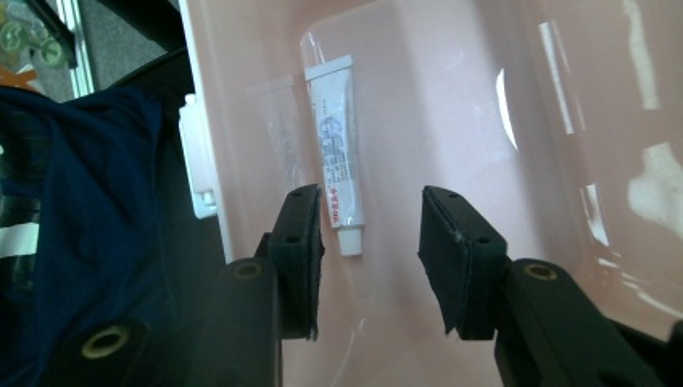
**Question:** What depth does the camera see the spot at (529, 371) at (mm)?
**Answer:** Estimated at 61 millimetres.

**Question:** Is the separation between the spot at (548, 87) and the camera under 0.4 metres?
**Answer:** yes

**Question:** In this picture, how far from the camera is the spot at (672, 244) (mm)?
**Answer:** I'd estimate 193 millimetres.

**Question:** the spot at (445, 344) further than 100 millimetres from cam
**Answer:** yes

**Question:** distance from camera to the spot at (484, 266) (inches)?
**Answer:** Estimated at 2.9 inches.

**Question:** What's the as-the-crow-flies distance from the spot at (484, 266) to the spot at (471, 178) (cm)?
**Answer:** Looks like 15.7 centimetres.

